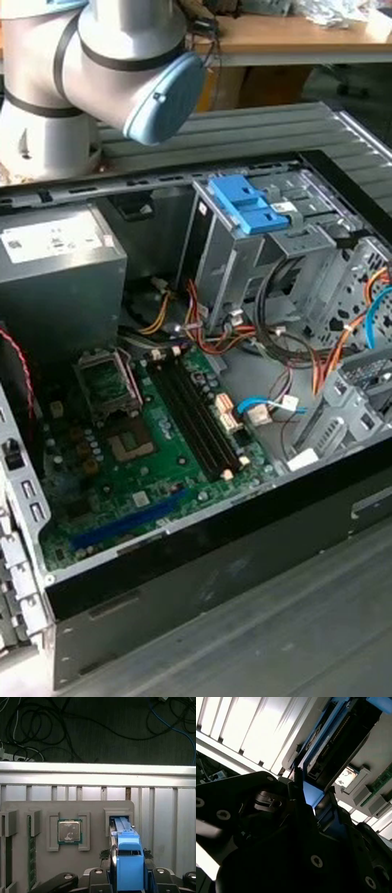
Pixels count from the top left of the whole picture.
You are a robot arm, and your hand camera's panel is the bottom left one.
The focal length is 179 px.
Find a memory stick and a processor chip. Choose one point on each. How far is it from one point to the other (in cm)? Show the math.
Memory stick: at (30, 851), depth ≈ 25.6 cm
Processor chip: at (70, 831), depth ≈ 26.6 cm
Offset in the image plane ≈ 6.1 cm
Depth offset = 26.6 − 25.6 = 1.0 cm
Straight-line distance = √(offset in the image plane² + depth offset²) = √(6.1² + 1.0²) = 6.2 cm
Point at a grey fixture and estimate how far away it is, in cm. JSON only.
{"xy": [40, 807], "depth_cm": 27.4}
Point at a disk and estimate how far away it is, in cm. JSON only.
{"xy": [128, 860], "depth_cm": 13.2}
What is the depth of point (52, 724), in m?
1.077
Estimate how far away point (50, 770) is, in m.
0.283
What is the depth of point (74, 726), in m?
1.082
